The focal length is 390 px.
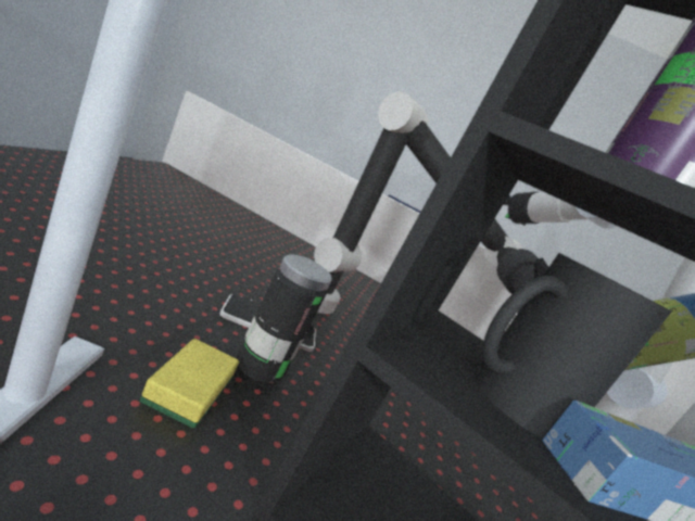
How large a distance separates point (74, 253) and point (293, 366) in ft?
1.052

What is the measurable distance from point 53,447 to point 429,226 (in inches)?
12.54

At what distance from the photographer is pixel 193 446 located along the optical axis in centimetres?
34.6

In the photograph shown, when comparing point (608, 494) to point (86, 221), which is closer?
point (608, 494)

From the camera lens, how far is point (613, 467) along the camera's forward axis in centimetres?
21.3

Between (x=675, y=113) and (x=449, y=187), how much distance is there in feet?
0.458

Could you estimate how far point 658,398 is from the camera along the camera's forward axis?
25.67 inches

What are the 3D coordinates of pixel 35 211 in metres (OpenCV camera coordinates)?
(-0.462, -0.073, 0.576)

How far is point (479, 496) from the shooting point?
463mm

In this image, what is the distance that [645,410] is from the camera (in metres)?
0.962

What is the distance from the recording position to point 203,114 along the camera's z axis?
1.097 meters

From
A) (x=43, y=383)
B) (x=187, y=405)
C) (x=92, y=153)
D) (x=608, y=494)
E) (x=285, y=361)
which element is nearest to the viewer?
(x=608, y=494)

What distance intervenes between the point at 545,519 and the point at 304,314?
15.55 inches

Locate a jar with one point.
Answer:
[282, 318]

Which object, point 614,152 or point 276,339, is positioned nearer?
point 614,152

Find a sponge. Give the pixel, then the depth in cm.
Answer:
[189, 382], 37.5 cm

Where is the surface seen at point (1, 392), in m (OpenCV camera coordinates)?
(-0.264, 0.101, 0.297)

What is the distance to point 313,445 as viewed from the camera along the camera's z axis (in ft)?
0.980

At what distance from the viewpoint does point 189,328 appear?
0.495 m

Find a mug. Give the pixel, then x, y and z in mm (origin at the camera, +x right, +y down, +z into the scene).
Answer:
[563, 342], at (140, 53, 252)
